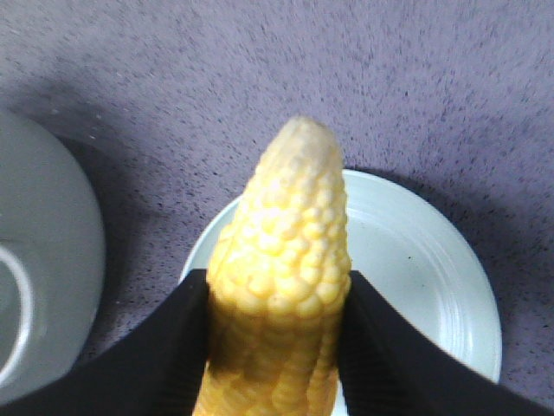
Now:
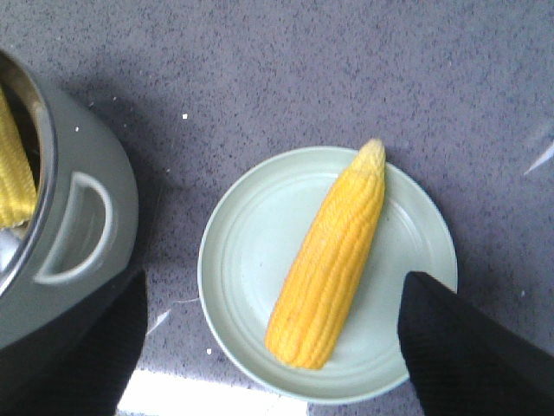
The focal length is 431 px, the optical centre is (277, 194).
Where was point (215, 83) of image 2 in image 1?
[195, 80]
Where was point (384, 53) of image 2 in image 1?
[406, 30]
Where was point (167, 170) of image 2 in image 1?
[141, 192]
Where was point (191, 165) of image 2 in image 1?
[169, 186]
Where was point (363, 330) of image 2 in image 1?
hidden
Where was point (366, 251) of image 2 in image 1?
hidden
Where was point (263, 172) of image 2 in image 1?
hidden
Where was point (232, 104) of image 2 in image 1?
[215, 106]
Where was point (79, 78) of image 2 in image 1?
[39, 80]
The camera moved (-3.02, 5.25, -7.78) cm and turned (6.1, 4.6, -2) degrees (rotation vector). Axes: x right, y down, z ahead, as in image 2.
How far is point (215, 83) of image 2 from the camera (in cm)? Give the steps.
Same point in image 1: (195, 80)
Lens distortion: small
With the camera's turn undone = (195, 80) rotated by (-6.1, -4.6, 2) degrees = (164, 123)
Shift in x = 164 - 215 = -51 px
Pixels from centre = 164 - 277 = -113 px
Depth = (focal length * move right - pixels from centre * move ahead) / shift = (431 * (-3.02) - (-113) * (-7.78)) / (-51) = (-1301.62 - 879.14) / (-51) = -2180.76 / (-51) = 42.8 cm
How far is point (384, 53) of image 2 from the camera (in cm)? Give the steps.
Same point in image 1: (406, 30)
Lens distortion: small
With the camera's turn undone = (406, 30) rotated by (-6.1, -4.6, 2) degrees = (370, 87)
Shift in y = 87 - 53 = 34 px
Pixels from centre = 87 - 194 = -107 px
Depth = (focal length * move down - pixels from centre * move ahead) / shift = (431 * 5.25 - (-107) * (-7.78)) / 34 = (2262.75 - 832.46) / 34 = 1430.29 / 34 = 42.1 cm
